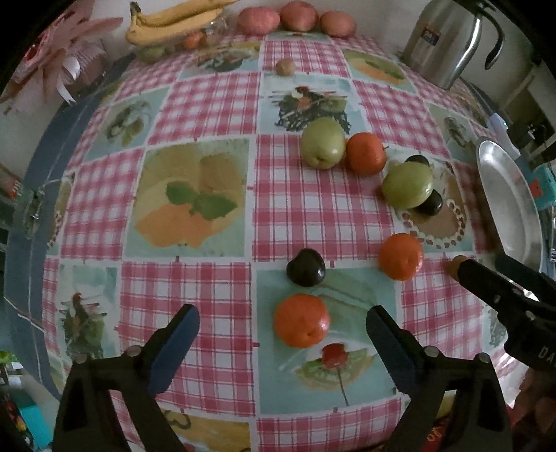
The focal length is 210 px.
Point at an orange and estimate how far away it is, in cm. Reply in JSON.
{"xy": [302, 317], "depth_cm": 12.5}
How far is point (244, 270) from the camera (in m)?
0.160
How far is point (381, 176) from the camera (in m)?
0.186
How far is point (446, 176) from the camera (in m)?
0.193
